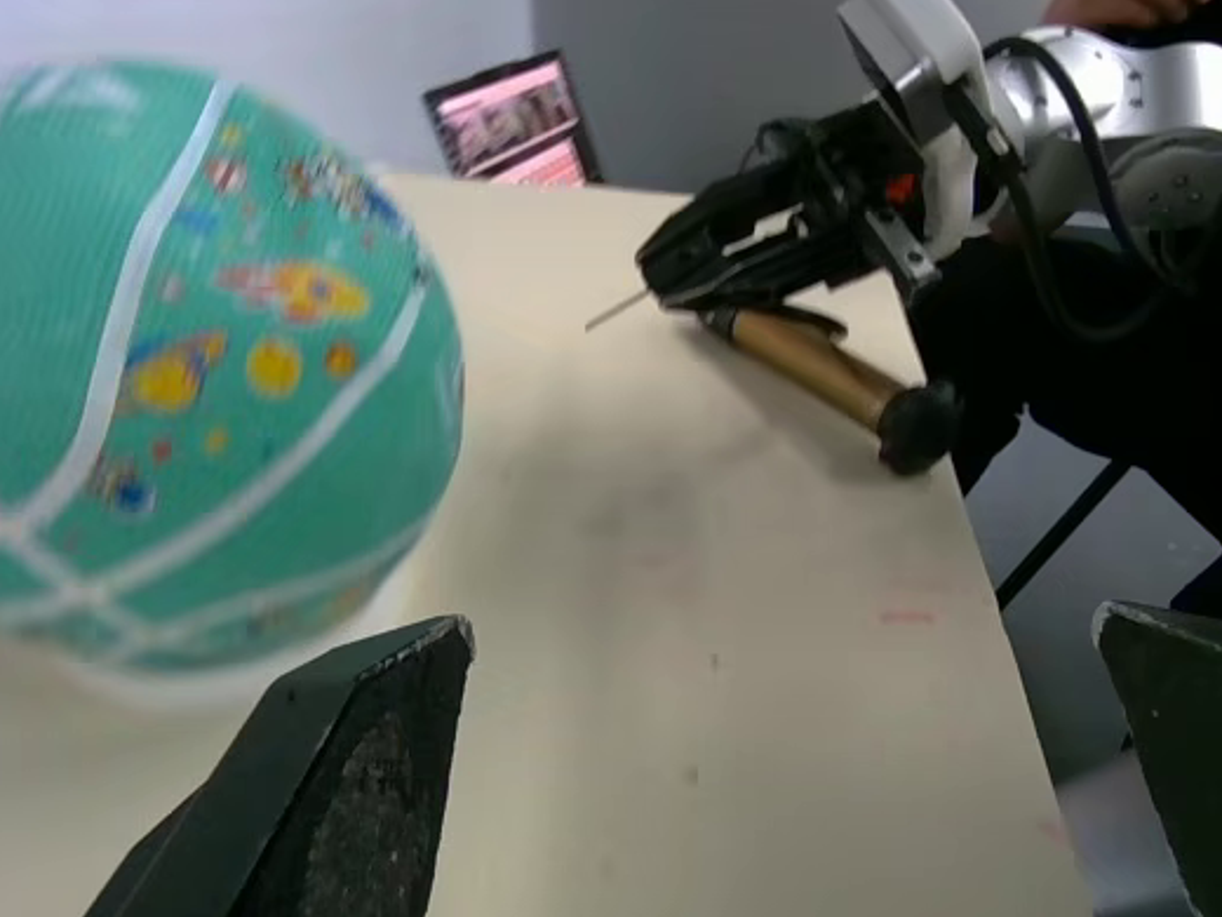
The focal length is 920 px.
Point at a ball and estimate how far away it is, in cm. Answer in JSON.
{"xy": [205, 356], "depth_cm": 20.8}
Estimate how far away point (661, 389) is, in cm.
46.3
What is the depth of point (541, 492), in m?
0.38
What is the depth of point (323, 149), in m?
0.25
